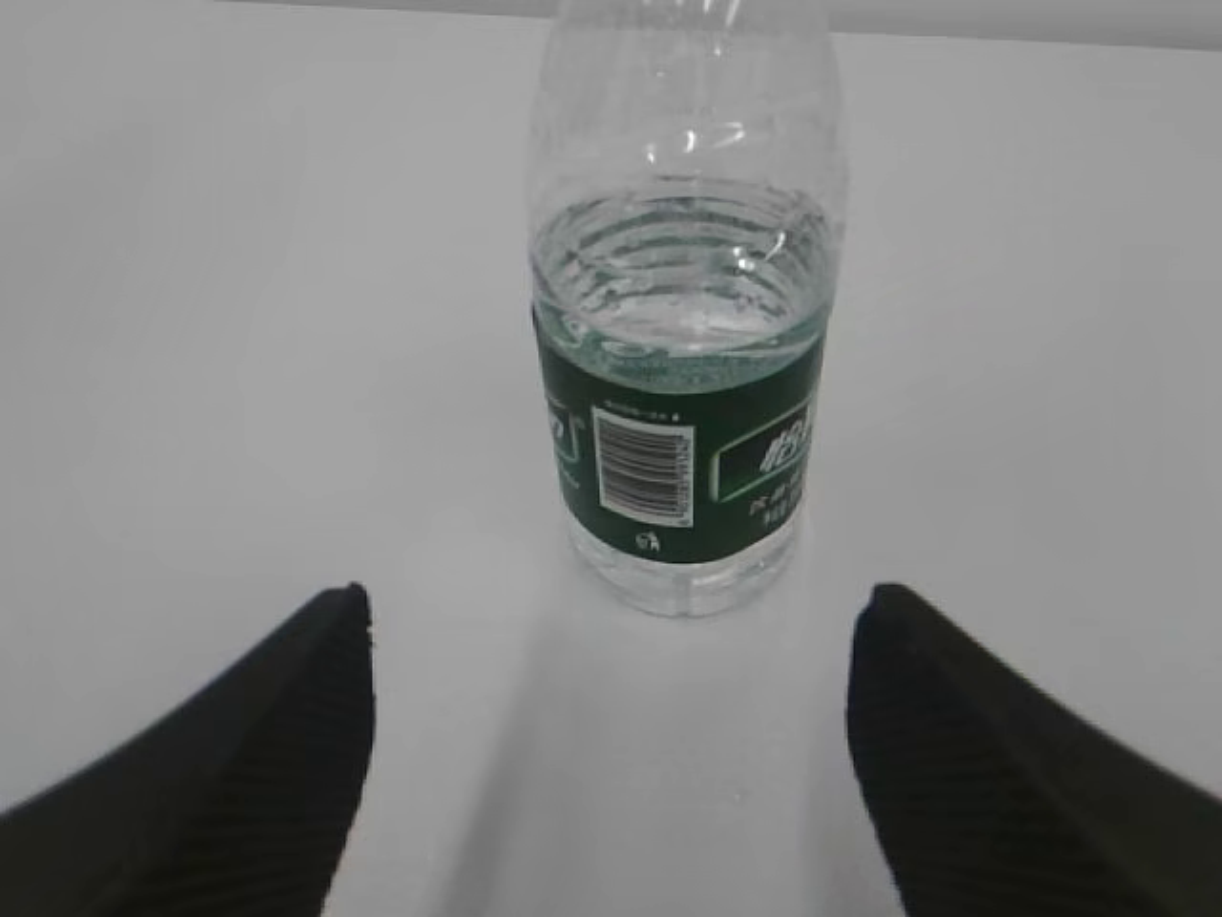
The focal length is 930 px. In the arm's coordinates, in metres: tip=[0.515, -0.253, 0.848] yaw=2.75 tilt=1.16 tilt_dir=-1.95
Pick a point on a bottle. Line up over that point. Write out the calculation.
Bottle: pixel (690, 444)
Spot straight below the gripper: (613, 857)
Gap right in the picture ≈ 0.017 m
Gap up in the picture ≈ 0.057 m
Picture right, in the arm's axes = (cos(yaw), sin(yaw)) = (cos(2.75), sin(2.75)) = (-0.924, 0.382)
Picture up, in the arm's axes = (-sin(yaw), cos(yaw)) = (-0.382, -0.924)
Move = gap right * picture right + gap up * picture up = 0.017 * (-0.924, 0.382) + 0.057 * (-0.382, -0.924) = (-0.037, -0.046) m
Goal = tip + move = (0.515, -0.253) + (-0.037, -0.046) = (0.478, -0.299) m
Distance to move = sqrt((-0.037)^2 + (-0.046)^2) = 0.059 m
Lined up before the move (within 0.02 m)? 0.059 >= 0.02, so no
